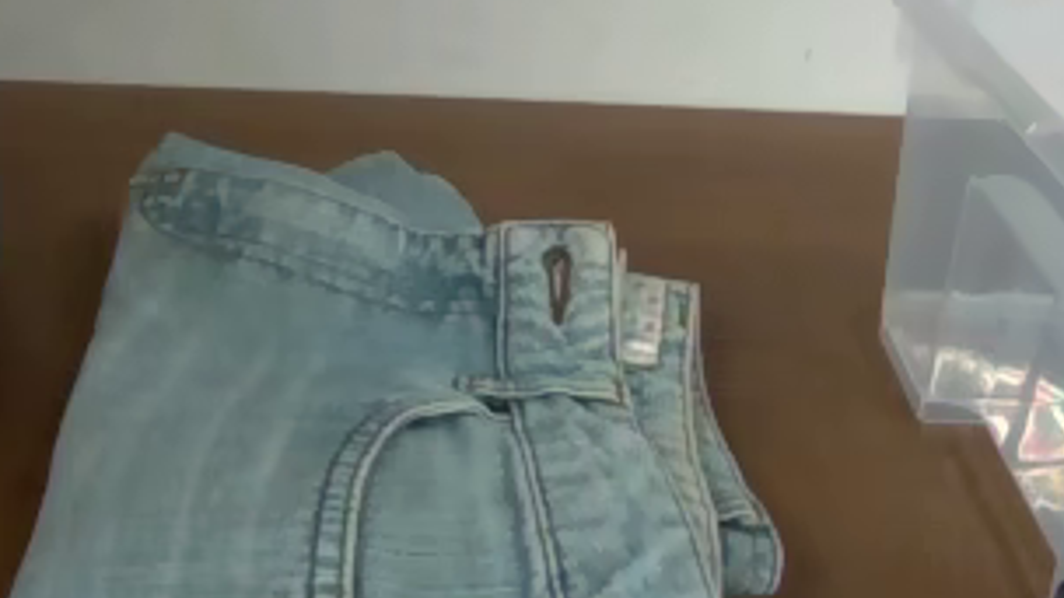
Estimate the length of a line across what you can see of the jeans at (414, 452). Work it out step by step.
Real size ≈ 19.4 cm
Opposite edges: (57, 452), (729, 452)
Size in pixels = 729 - 57 = 672 px
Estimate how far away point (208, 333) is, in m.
0.364
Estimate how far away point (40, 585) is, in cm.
27.2
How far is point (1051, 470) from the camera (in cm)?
33.0
